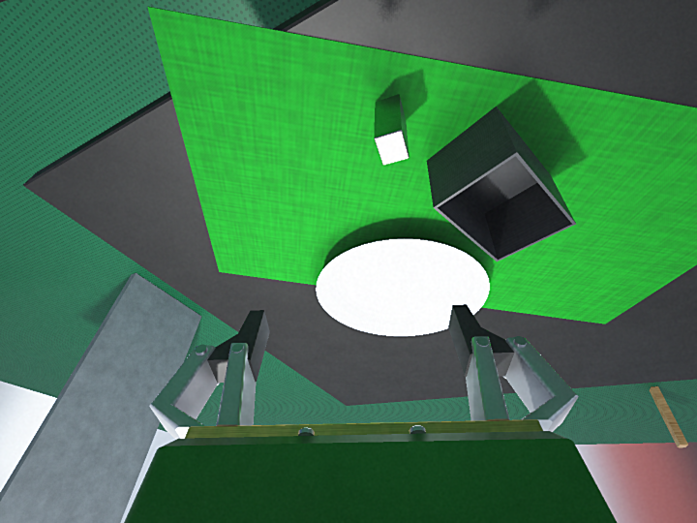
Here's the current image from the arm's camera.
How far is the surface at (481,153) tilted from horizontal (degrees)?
90 deg
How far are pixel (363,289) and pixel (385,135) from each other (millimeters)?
291 mm
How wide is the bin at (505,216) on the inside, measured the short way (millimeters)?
70 mm
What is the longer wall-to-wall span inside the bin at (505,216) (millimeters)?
97 mm
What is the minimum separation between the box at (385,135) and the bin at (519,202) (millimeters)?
46 mm
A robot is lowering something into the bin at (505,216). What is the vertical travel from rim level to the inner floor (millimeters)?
68 mm
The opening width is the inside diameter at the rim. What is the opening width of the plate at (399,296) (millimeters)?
234 mm
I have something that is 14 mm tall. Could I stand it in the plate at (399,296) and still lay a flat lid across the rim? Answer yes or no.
yes
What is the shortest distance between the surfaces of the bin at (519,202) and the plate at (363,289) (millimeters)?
38 mm
